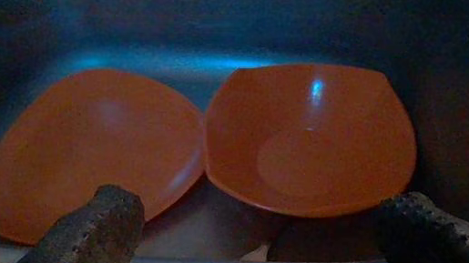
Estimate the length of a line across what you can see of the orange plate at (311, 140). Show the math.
Physical span ≈ 17.8 cm
Edges: (205, 140), (414, 140)
Span in the image = 414 - 205 = 209 px
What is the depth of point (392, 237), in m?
0.090
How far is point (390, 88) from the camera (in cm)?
33.7
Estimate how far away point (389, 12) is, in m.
0.329
